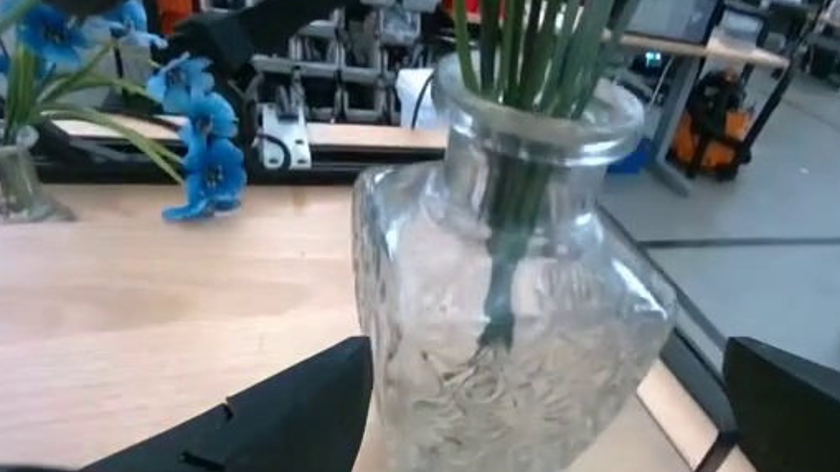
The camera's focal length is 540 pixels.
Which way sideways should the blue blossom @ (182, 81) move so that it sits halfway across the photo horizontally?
right
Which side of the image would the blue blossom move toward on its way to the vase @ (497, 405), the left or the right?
right
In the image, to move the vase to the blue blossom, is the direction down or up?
up
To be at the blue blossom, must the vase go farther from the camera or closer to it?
farther
